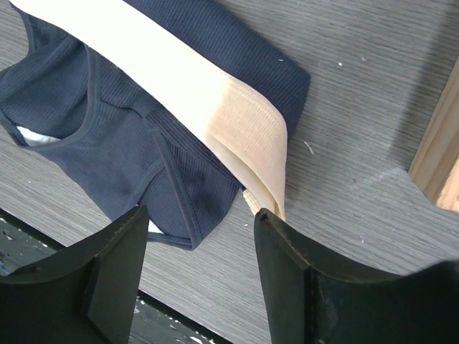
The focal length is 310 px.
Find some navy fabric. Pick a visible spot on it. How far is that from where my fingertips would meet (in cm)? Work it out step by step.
Where the fingertips would meet: pixel (198, 213), depth ~ 14.9 cm
Navy fabric: pixel (64, 94), depth ~ 23.1 cm
Forward = object depth - fingertip depth = 23.1 - 14.9 = 8.2 cm
Right of the fingertips ~ -10.2 cm
Down from the fingertips ~ -7.9 cm
Total distance = sqrt(forward**2 + right**2 + down**2) = sqrt(8.2**2 + (-10.2)**2 + (-7.9)**2) = 15.3 cm
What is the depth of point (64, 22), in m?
0.204
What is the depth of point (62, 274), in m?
0.069
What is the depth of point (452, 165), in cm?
12.9
